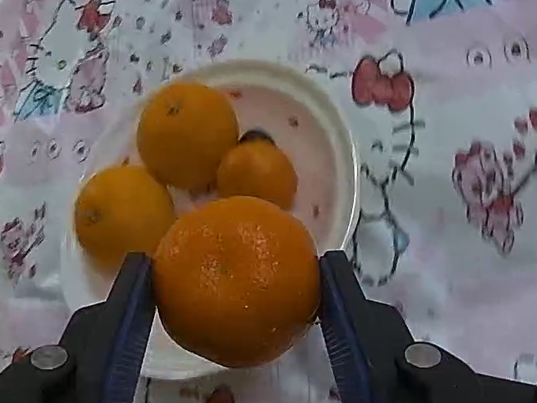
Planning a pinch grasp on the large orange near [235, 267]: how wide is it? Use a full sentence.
The width of the large orange near [235, 267] is 3.9cm.
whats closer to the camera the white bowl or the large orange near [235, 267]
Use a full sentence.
Comparing the white bowl with the large orange near [235, 267], the nearer to the camera is the large orange.
